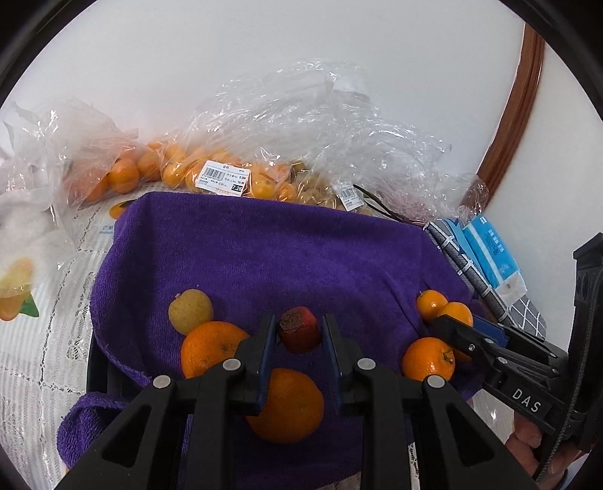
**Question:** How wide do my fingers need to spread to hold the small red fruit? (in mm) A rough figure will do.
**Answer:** 20 mm.

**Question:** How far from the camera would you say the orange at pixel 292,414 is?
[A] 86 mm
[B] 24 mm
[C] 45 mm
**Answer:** A

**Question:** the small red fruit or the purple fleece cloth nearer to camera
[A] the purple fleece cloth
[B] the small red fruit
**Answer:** B

